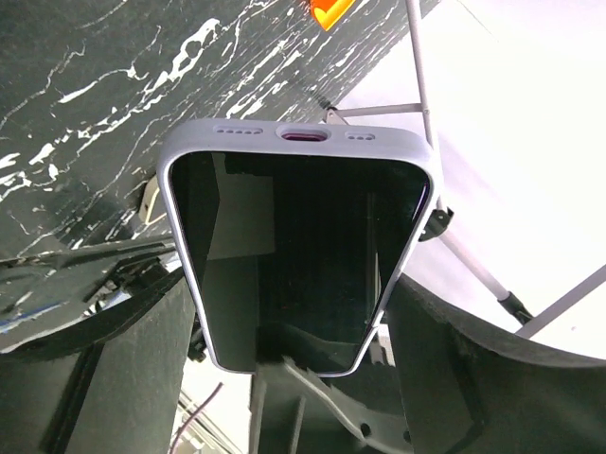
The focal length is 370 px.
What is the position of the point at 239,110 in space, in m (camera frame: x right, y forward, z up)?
(-0.054, 0.352, 0.114)

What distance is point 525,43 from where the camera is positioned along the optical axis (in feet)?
2.370

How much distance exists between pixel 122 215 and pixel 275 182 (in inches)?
11.05

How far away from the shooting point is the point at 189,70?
0.753 feet

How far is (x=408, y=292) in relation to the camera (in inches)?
4.54

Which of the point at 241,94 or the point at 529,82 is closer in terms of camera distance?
the point at 241,94

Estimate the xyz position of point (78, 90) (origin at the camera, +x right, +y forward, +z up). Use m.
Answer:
(-0.101, 0.169, 0.065)

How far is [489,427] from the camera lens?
6.9 cm

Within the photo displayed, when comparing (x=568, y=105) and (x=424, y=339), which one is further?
(x=568, y=105)

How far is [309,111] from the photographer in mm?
600

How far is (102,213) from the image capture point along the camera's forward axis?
0.296 meters

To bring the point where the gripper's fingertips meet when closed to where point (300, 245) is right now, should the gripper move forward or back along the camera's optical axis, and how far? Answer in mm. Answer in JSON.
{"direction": "back", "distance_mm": 34}

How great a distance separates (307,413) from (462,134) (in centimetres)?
74.5

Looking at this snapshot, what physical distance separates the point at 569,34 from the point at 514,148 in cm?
21.5

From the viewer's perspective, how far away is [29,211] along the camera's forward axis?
0.216 metres

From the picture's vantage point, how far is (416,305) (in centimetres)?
10.7

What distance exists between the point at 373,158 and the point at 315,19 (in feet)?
0.869

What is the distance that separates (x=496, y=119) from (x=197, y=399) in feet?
2.924

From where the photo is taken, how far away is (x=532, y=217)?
2.543 ft

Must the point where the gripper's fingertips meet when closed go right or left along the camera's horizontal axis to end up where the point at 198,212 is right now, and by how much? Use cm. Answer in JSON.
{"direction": "left", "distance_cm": 2.5}

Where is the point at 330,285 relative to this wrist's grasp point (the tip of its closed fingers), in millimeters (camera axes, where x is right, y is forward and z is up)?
(14, -20, -1)

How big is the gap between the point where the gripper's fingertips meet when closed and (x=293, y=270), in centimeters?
2.6

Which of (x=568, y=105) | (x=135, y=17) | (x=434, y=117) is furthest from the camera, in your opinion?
(x=568, y=105)

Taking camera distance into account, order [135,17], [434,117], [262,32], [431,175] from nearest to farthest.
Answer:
[431,175]
[135,17]
[262,32]
[434,117]

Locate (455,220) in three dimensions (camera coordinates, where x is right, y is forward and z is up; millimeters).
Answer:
(341, 789, 20)

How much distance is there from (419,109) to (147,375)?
450 mm
